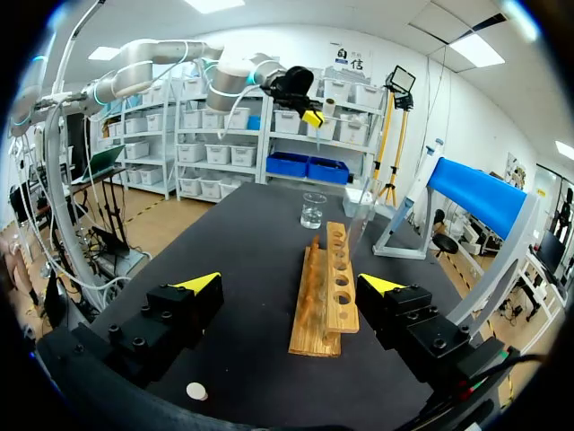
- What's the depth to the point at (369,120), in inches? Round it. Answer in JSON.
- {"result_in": 74}
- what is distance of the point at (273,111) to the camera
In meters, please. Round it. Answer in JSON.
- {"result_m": 1.77}
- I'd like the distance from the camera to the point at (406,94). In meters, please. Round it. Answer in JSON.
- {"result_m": 1.41}
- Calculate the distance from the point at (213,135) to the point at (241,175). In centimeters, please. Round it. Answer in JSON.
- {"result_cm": 75}
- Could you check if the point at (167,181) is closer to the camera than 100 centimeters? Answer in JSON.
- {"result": false}
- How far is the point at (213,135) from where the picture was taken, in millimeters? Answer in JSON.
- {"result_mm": 2342}
